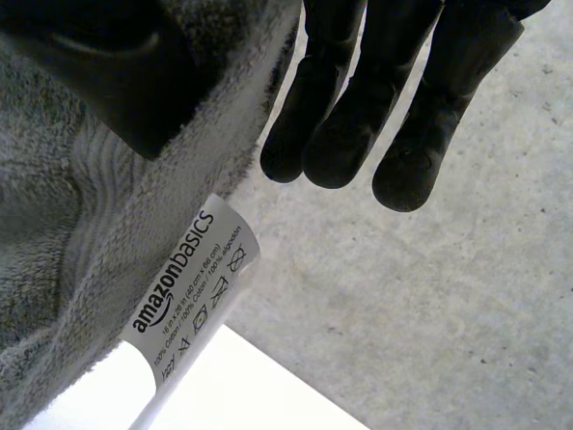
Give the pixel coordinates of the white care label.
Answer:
(193,284)

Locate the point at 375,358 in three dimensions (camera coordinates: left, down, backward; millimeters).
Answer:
(-155, 248, -660)

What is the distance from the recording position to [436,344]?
641 mm

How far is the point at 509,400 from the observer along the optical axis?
0.624m

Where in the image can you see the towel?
(34,206)

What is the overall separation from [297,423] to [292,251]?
0.271 metres

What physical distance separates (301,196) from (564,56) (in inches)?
18.40

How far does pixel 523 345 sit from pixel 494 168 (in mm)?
292

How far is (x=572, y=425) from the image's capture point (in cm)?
60.9

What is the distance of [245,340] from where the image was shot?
2.261 feet

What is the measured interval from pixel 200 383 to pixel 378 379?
30.9 centimetres

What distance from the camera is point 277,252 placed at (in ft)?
2.234

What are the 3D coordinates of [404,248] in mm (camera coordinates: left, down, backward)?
(-200, 56, -644)

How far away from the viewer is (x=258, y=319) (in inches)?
27.24

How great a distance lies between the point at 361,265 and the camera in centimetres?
65.8

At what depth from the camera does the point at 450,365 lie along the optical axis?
0.639 meters
